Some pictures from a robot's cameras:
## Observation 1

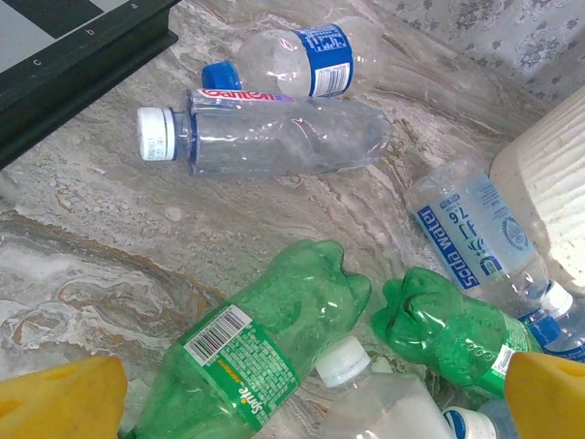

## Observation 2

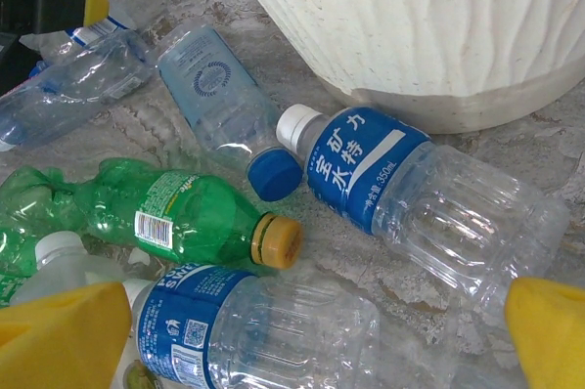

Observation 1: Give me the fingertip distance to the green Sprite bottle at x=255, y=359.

9.0 centimetres.

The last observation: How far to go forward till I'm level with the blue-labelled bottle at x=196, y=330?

6.3 centimetres.

